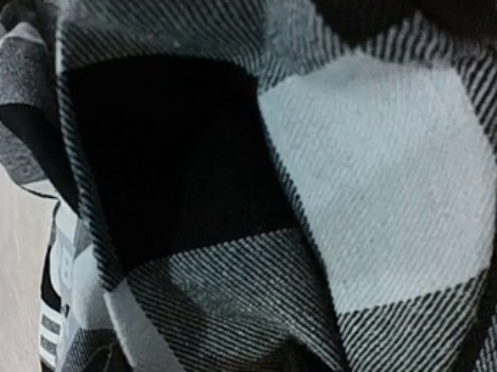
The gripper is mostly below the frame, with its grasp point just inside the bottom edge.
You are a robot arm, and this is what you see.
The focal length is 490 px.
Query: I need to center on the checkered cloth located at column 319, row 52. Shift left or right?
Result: right
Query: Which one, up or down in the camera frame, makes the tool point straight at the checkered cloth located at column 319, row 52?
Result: up
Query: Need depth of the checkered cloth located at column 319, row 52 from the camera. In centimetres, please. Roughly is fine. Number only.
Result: 7
